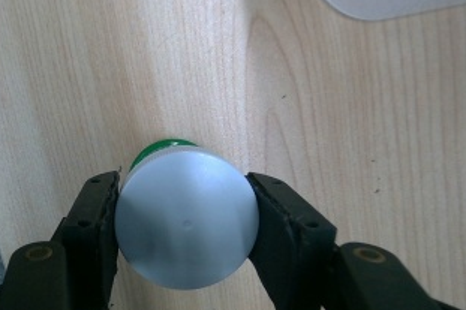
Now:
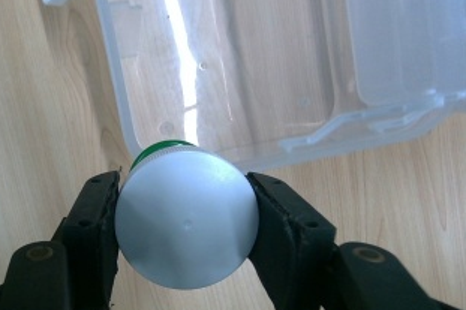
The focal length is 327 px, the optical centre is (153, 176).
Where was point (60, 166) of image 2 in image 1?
[153, 24]
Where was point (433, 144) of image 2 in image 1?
out of view
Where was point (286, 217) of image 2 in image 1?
on the gripper
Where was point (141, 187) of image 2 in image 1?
moved
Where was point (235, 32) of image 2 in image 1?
out of view
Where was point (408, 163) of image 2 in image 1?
out of view
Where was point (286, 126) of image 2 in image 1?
out of view
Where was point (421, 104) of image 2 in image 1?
out of view
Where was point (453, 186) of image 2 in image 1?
out of view
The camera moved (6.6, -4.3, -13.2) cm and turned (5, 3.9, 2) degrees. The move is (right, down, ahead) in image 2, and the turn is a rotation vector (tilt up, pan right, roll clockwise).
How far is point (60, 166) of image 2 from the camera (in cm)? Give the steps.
Same point in image 1: (153, 24)
Lens distortion: small
Corrected for the turn = (153, 24) rotated by (-5, -3.9, -2) degrees = (126, 58)
Shift in y = 58 − 166 = -108 px
Pixels from centre = 58 − 176 = -118 px
Depth = (focal length × move down − pixels from centre × move ahead) / shift = (327 × (-4.3) − (-118) × (-13.2)) / (-108) = (-1406.1 − 1557.6) / (-108) = -2963.7 / (-108) = 27.4 cm
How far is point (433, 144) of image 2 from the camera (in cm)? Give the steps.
Same point in image 1: out of view, so can't triangulate
Depth by eye ≈ 29.2 cm
